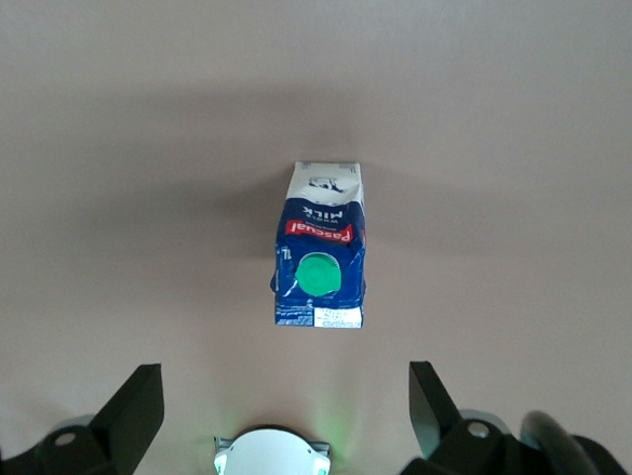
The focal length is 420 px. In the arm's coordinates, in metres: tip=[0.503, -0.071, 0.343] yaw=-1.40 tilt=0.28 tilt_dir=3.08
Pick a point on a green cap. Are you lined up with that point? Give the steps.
Green cap: at (319, 275)
Going straight down, the gripper lands at: (320, 154)
Offset right in the image ≈ 0.007 m
Offset up in the image ≈ -0.042 m
Image right, in the arm's axes = (cos(yaw), sin(yaw)) = (cos(-1.40), sin(-1.40)) = (0.170, -0.985)
Image up, in the arm's axes = (-sin(yaw), cos(yaw)) = (0.985, 0.170)
Move = offset right * image right + offset up * image up = 0.007 * (0.170, -0.985) + (-0.042) * (0.985, 0.170) = (-0.040, -0.014) m
Goal = tip + move = (0.503, -0.071) + (-0.040, -0.014) = (0.463, -0.085) m
Length of the move = sqrt((-0.040)^2 + (-0.014)^2) = 0.042 m
Lined up (within 0.02 m)? 0.042 >= 0.02, so no
